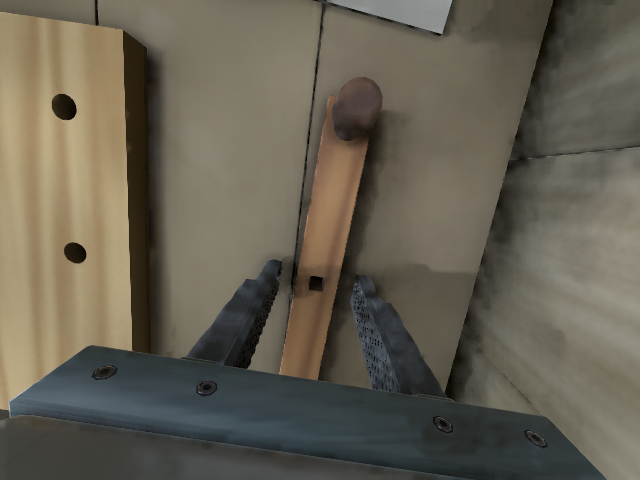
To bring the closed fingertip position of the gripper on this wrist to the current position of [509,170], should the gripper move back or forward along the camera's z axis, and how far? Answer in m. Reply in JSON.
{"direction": "forward", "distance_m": 0.031}

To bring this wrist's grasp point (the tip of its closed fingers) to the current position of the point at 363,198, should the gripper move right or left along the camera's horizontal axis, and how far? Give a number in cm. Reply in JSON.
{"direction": "right", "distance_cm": 3.7}

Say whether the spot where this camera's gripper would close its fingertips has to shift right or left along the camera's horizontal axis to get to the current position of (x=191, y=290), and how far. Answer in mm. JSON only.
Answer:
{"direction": "left", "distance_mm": 108}

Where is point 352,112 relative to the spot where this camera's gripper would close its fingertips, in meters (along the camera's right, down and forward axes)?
(0.017, -0.089, -0.088)

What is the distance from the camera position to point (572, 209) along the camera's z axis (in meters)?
0.174

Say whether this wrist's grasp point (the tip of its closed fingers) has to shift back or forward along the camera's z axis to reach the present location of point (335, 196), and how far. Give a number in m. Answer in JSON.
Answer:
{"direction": "back", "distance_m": 0.020}

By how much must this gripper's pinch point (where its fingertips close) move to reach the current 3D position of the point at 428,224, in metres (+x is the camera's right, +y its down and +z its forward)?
(0.090, -0.045, 0.008)

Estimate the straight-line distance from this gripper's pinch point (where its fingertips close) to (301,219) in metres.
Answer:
0.051

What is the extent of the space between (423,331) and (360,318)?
3.97 inches

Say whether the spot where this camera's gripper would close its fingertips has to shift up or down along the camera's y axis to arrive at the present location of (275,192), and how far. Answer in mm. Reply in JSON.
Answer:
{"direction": "up", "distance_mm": 70}

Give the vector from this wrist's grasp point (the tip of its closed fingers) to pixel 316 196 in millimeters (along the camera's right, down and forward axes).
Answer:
(0, -63, -20)

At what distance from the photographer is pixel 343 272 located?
223 millimetres

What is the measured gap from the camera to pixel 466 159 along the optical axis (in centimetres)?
20.3

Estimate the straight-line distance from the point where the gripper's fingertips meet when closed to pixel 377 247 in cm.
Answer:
5.8

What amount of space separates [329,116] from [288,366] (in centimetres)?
19.2

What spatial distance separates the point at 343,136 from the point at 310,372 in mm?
182

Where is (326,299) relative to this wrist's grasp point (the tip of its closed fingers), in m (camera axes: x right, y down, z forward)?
(0.007, 0.013, -0.003)

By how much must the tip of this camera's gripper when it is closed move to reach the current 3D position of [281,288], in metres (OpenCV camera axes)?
(-0.031, 0.009, 0.021)

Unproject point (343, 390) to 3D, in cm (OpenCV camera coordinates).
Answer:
(0.6, 4.0, 7.1)

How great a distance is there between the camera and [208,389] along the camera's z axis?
63mm
